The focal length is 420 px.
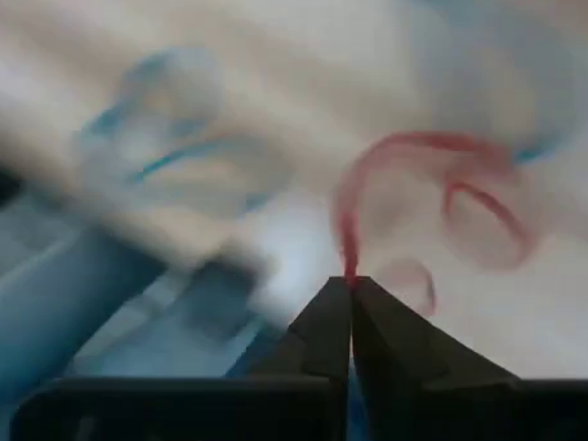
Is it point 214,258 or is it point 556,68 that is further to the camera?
point 214,258

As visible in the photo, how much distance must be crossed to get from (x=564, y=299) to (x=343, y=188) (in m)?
0.078

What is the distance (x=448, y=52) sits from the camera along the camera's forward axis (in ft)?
0.338

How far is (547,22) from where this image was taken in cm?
9.1

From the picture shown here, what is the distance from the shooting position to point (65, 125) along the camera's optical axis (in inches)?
6.77

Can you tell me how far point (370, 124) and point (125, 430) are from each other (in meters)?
0.103

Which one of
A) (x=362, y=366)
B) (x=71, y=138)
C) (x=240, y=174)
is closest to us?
(x=362, y=366)

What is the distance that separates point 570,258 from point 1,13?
0.207m

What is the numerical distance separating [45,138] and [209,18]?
0.337 ft

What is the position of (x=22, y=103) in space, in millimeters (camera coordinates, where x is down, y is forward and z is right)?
(-48, 175, -111)

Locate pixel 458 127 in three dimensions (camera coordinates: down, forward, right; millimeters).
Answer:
(-25, 112, 45)

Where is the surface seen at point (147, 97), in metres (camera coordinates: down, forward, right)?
(-0.043, 0.147, -0.051)

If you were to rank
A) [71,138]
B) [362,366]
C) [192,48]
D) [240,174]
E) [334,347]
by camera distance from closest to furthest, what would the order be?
[334,347]
[362,366]
[192,48]
[240,174]
[71,138]

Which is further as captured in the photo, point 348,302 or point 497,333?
point 497,333

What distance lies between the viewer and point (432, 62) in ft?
0.346

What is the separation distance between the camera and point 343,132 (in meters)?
0.126

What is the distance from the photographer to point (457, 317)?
0.147 m

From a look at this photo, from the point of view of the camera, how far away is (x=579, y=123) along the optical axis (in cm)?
9.9

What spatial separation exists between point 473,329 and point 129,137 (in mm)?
146

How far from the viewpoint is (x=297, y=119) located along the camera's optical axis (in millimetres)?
130

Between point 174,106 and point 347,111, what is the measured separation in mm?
62

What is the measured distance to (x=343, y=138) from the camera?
0.416 feet
